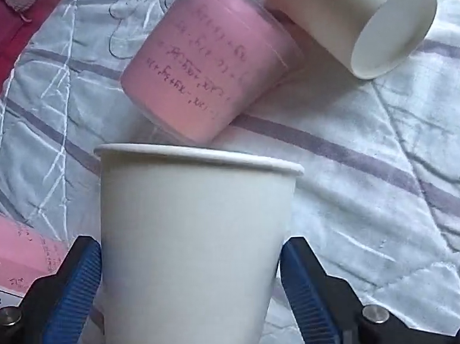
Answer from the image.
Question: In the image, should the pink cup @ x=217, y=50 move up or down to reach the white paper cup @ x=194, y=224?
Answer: Down.

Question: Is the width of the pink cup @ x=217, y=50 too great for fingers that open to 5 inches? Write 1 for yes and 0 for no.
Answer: 0

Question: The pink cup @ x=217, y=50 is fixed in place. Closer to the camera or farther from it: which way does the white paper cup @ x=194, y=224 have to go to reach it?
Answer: Farther.

